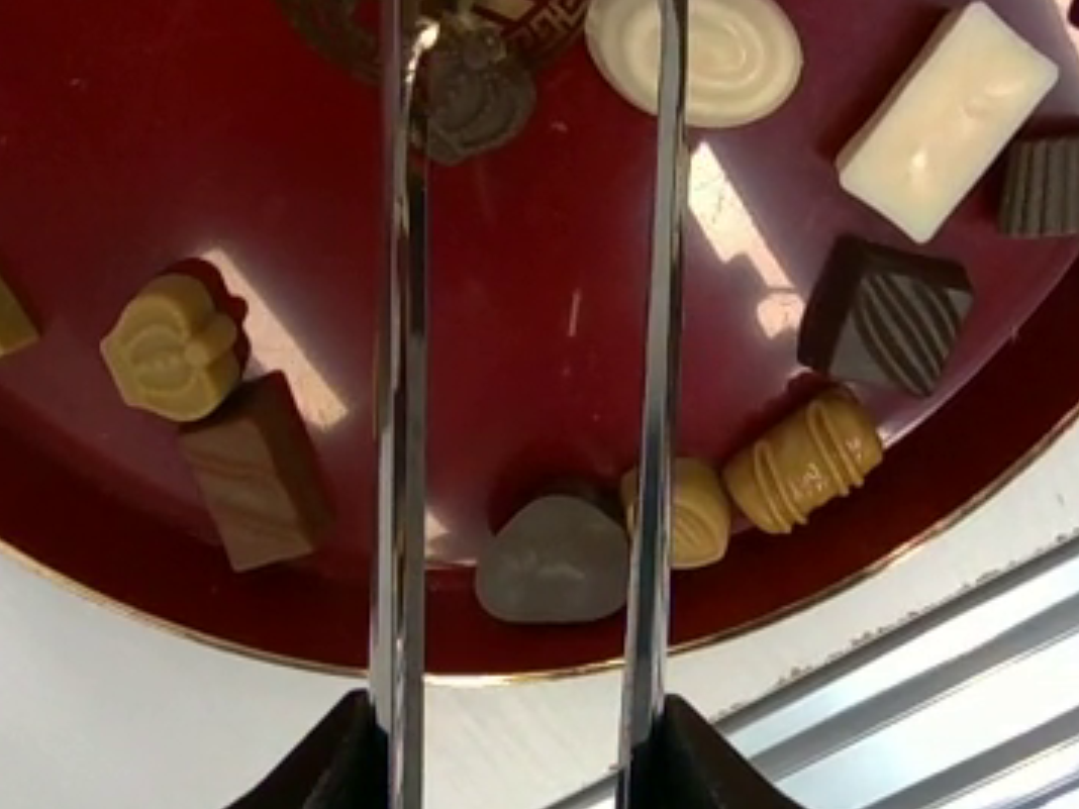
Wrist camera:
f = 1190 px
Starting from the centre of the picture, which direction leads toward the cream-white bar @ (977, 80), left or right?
right
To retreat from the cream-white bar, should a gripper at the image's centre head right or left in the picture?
left
